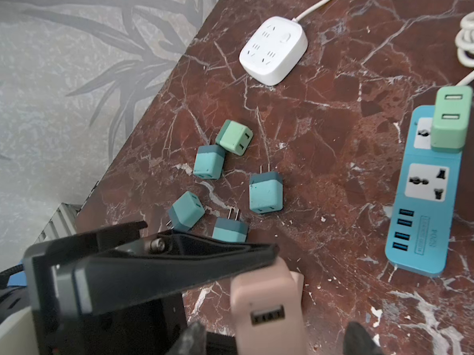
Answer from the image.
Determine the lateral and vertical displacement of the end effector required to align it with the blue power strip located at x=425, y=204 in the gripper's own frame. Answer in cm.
Right 14.9 centimetres, down 4.8 centimetres
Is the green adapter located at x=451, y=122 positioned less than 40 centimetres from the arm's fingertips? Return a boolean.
True
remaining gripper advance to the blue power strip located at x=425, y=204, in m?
~0.156 metres
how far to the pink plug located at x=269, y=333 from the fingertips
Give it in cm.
~0.4 centimetres
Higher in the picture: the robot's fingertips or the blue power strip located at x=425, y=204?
The blue power strip located at x=425, y=204
